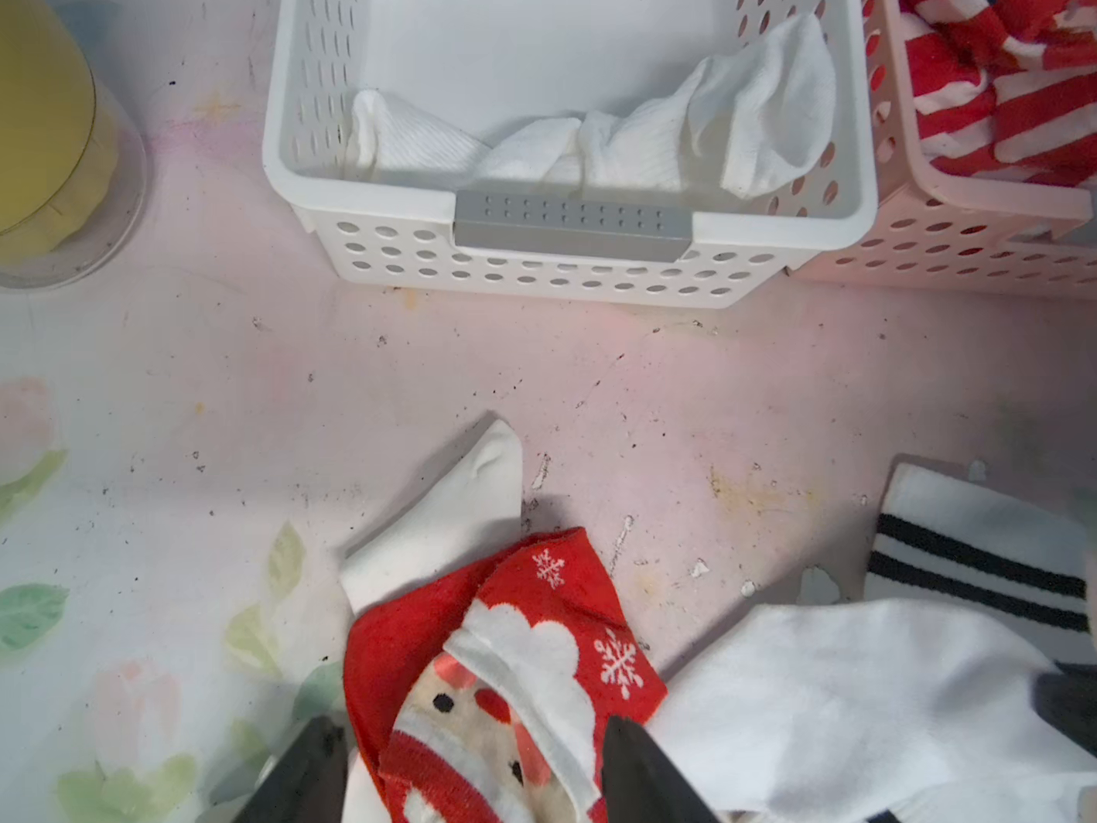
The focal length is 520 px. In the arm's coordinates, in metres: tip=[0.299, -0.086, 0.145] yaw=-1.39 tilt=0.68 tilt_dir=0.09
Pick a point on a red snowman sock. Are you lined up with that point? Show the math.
Red snowman sock: at (521, 677)
Where the gripper would land if it went straight down: (456, 628)
Gap right in the picture ~ 0.024 m
Gap up in the picture ~ -0.015 m
Picture right, in the arm's axes = (cos(yaw), sin(yaw)) = (cos(-1.39), sin(-1.39)) = (0.180, -0.984)
Picture up, in the arm's axes = (-sin(yaw), cos(yaw)) = (0.984, 0.180)
Move = gap right * picture right + gap up * picture up = 0.024 * (0.180, -0.984) + (-0.015) * (0.984, 0.180) = (-0.010, -0.026) m
New position = tip + move = (0.299, -0.086) + (-0.010, -0.026) = (0.289, -0.112) m
Distance to move = sqrt((-0.010)**2 + (-0.026)**2) = 0.028 m
Lined up (within 0.02 m)? 0.028 >= 0.02, so no
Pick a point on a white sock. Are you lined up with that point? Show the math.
White sock: at (714, 122)
Where the gripper would land if it went straight down: (456, 628)
Gap right in the picture ~ 0.110 m
Gap up in the picture ~ 0.194 m
Picture right, in the arm's axes = (cos(yaw), sin(yaw)) = (cos(-1.39), sin(-1.39)) = (0.180, -0.984)
Picture up, in the arm's axes = (-sin(yaw), cos(yaw)) = (0.984, 0.180)
Move = gap right * picture right + gap up * picture up = 0.110 * (0.180, -0.984) + 0.194 * (0.984, 0.180) = (0.211, -0.073) m
New position = tip + move = (0.299, -0.086) + (0.211, -0.073) = (0.510, -0.159) m
Distance to move = sqrt(0.211**2 + (-0.073)**2) = 0.223 m
Lined up (within 0.02 m)? 0.223 >= 0.02, so no
